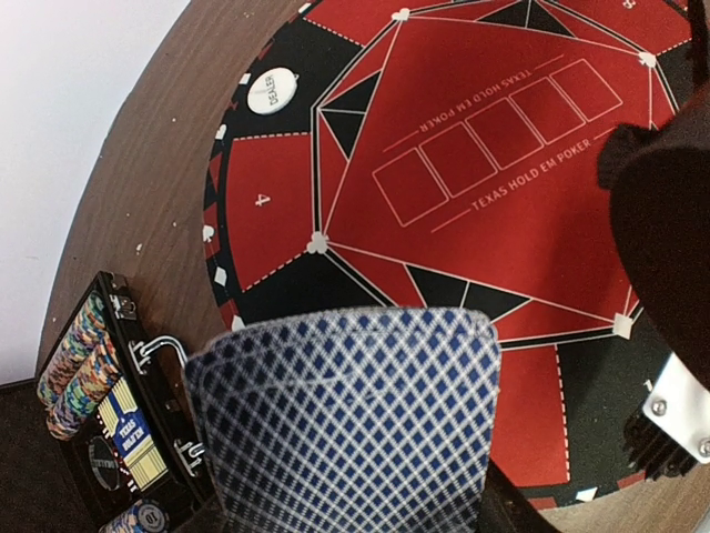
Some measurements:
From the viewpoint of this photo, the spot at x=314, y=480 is 0.066 metres away.
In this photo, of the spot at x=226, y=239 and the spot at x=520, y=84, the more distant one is the spot at x=226, y=239.
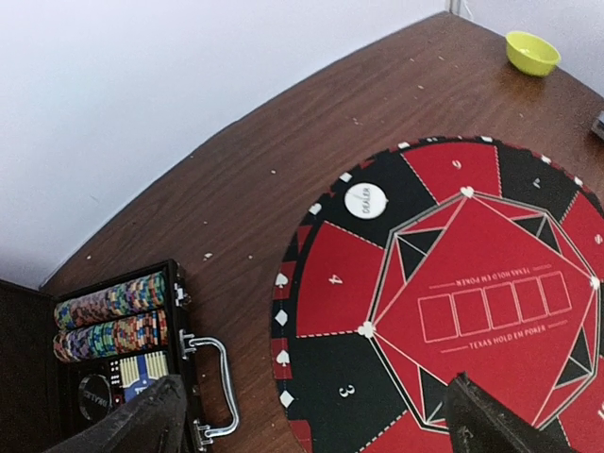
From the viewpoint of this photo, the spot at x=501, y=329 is 0.277 metres away.
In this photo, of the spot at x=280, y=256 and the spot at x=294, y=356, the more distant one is the spot at x=280, y=256.
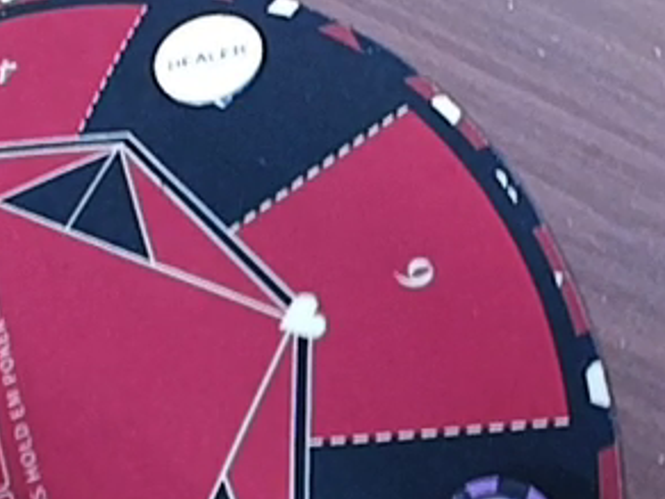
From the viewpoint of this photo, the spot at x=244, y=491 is 0.247 metres away.
